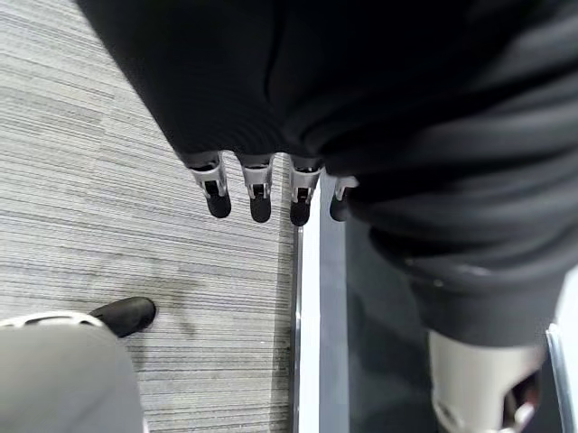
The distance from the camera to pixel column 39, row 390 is fifteen centimetres.
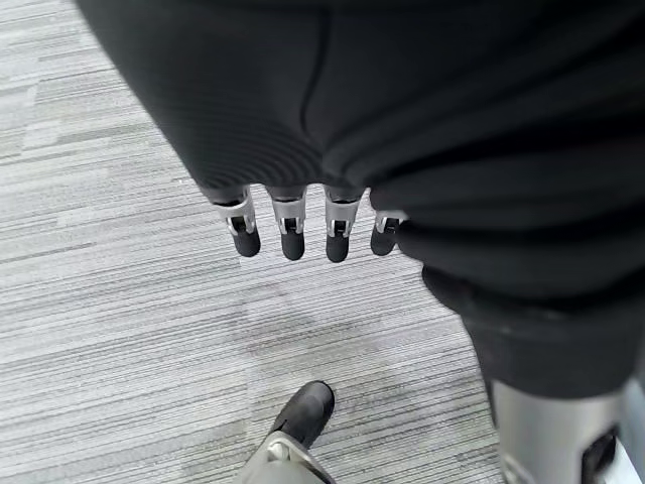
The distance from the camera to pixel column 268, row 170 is nine centimetres.
